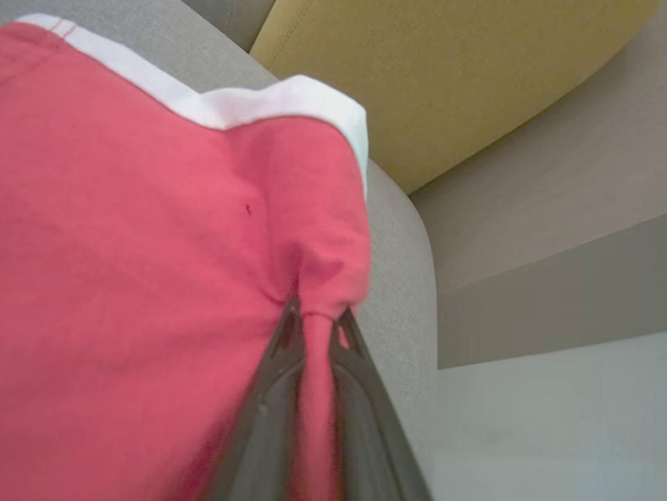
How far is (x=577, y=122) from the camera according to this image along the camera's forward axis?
420 millimetres

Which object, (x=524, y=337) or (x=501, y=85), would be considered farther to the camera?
(x=524, y=337)

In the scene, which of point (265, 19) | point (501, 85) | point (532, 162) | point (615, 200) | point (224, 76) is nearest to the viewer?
point (224, 76)

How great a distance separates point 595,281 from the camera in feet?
1.227

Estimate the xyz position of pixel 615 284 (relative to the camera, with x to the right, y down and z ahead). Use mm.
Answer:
(301, 36, 374)

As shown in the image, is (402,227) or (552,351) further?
(552,351)

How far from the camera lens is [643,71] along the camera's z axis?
0.386m

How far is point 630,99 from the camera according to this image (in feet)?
1.256

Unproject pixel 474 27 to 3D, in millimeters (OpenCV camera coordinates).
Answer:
(136, -216, 354)

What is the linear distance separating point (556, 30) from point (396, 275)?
280 millimetres

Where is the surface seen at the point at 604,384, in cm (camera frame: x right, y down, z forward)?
(37.7, 18.6, 47.4)

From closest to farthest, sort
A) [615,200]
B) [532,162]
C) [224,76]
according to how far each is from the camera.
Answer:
[224,76] → [615,200] → [532,162]

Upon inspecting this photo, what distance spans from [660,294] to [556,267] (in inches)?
4.95

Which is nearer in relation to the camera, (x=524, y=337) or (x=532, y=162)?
(x=532, y=162)

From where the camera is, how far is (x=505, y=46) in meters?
0.363

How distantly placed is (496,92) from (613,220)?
0.182 metres

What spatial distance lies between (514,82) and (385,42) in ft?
0.478

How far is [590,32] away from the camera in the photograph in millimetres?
350

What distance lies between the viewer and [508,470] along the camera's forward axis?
507mm

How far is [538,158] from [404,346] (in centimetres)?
29.7

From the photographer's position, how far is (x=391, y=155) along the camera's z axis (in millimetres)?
484

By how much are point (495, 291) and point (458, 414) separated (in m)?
0.295

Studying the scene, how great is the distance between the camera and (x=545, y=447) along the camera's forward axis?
1.600ft
